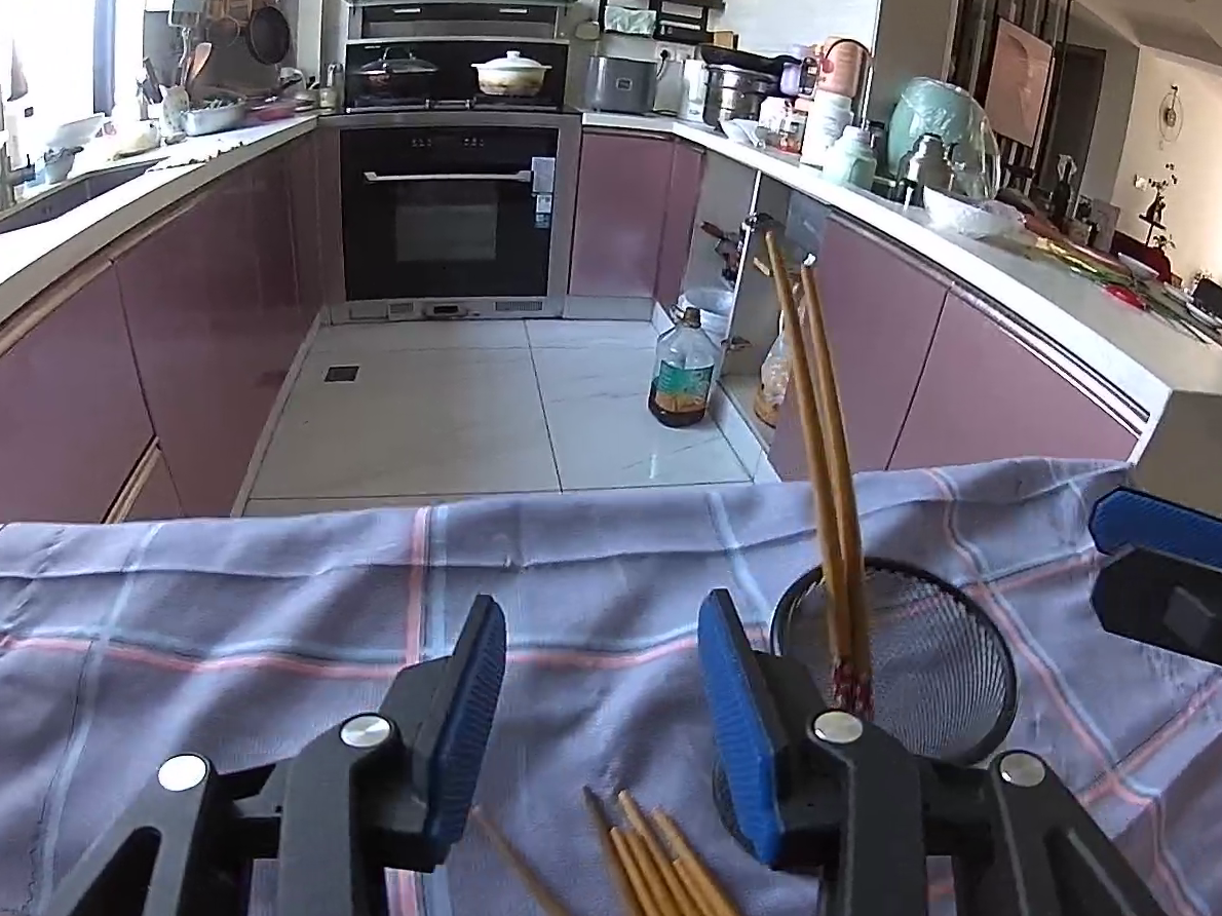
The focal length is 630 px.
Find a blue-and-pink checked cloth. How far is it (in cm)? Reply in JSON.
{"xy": [186, 689], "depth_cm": 22.2}
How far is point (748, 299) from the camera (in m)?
1.71
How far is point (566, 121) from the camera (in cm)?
195.7
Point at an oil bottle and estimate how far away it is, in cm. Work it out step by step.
Position in the image: (684, 386)
Endpoints: (676, 427), (695, 310)
Apparent size = √((695 - 676)² + (427 - 310)²) = 119 px
True size ≈ 34.6 cm
Distance = focal length · true size / apparent size = 630 · 34.6 / 119 = 183.2 cm
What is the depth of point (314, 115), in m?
1.76
